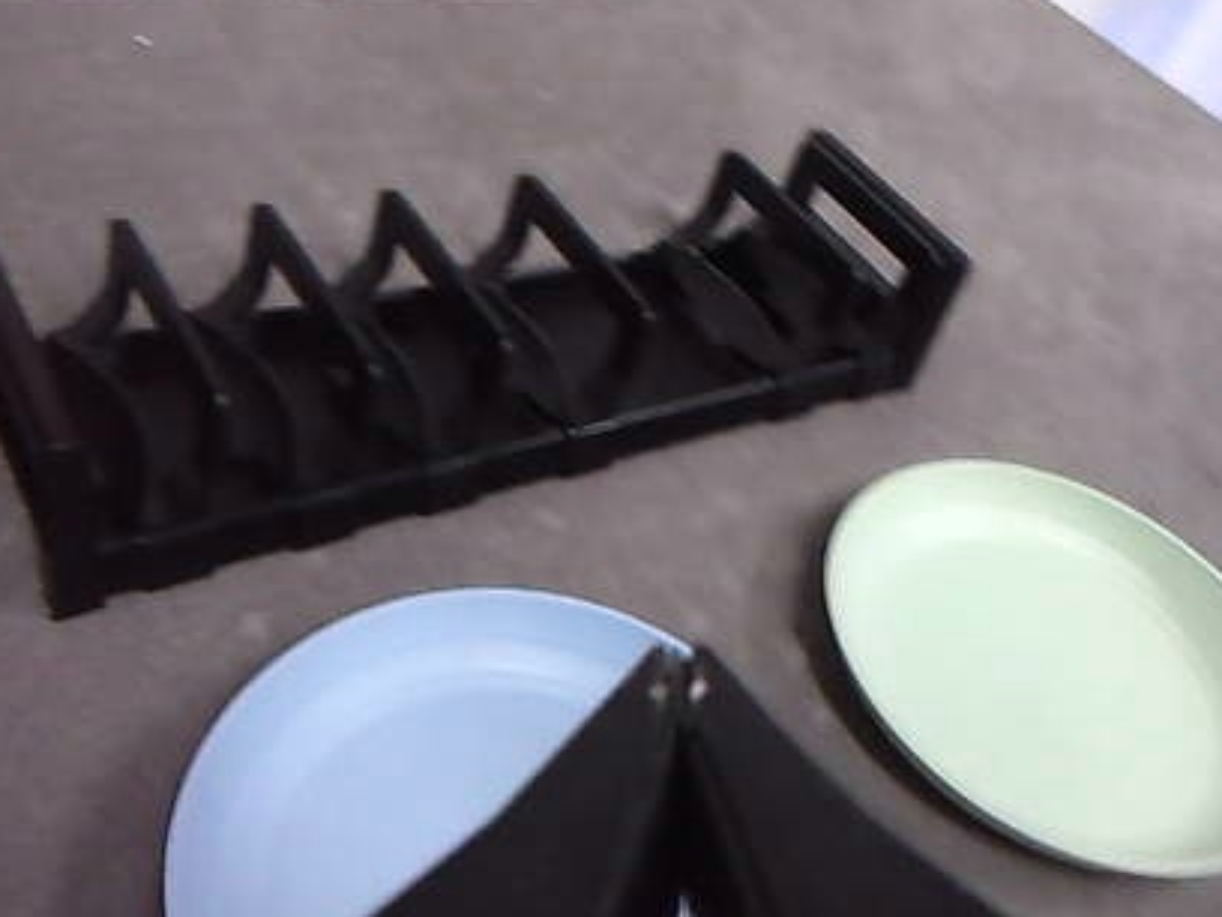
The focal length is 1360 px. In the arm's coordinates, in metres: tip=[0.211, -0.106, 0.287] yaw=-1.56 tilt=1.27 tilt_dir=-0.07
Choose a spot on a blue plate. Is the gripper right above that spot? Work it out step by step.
Blue plate: pixel (399, 762)
Going straight down, the gripper lands: below the image
Gap right in the image: about -0.025 m
Gap up in the image: about 0.187 m
Image right, in the arm's axes = (cos(yaw), sin(yaw)) = (cos(-1.56), sin(-1.56)) = (0.011, -1.000)
Image up, in the arm's axes = (-sin(yaw), cos(yaw)) = (1.000, 0.011)
Move = gap right * image right + gap up * image up = -0.025 * (0.011, -1.000) + 0.187 * (1.000, 0.011) = (0.187, 0.027) m
New position = tip + move = (0.211, -0.106) + (0.187, 0.027) = (0.398, -0.079) m
Distance to move = sqrt(0.187^2 + 0.027^2) = 0.189 m
Lined up (within 0.02 m)? 0.189 >= 0.02, so no
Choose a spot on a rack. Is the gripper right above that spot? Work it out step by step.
Rack: pixel (450, 343)
Going straight down, the gripper lands: below the image
Gap right in the image: about -0.036 m
Gap up in the image: about 0.363 m
Image right, in the arm's axes = (cos(yaw), sin(yaw)) = (cos(-1.56), sin(-1.56)) = (0.011, -1.000)
Image up, in the arm's axes = (-sin(yaw), cos(yaw)) = (1.000, 0.011)
Move = gap right * image right + gap up * image up = -0.036 * (0.011, -1.000) + 0.363 * (1.000, 0.011) = (0.363, 0.040) m
New position = tip + move = (0.211, -0.106) + (0.363, 0.040) = (0.574, -0.066) m
Distance to move = sqrt(0.363^2 + 0.040^2) = 0.365 m
Lined up (within 0.02 m)? 0.365 >= 0.02, so no
